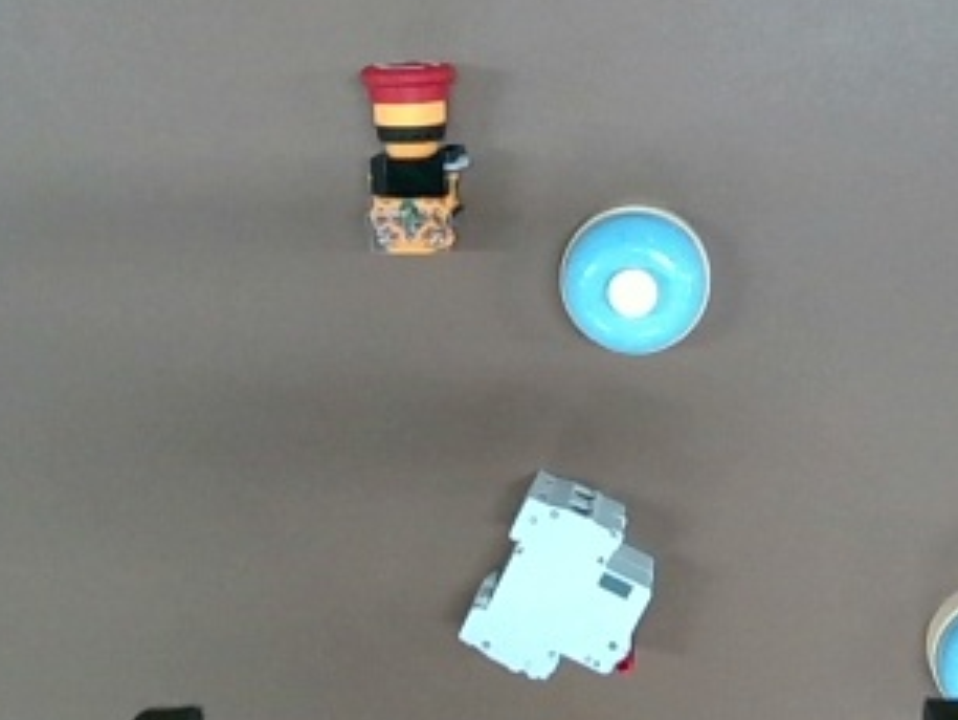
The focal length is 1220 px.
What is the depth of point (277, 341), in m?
0.540
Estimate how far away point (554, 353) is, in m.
0.535
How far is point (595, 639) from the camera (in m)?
0.521
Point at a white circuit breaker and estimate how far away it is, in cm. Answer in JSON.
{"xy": [570, 592], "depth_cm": 51.7}
